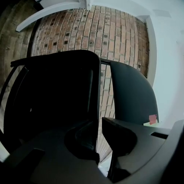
the point at x=111, y=55 camera depth: 42.5 cm
the point at x=101, y=136 distance to camera: 78.6 cm
viewer distance to the point at x=95, y=41: 38.5 cm
sensor-to-point at x=139, y=50 distance: 38.6 cm
the point at x=126, y=59 camera distance: 43.0 cm
camera depth of the point at x=62, y=45: 39.0 cm
the point at x=107, y=41 depth value: 38.1 cm
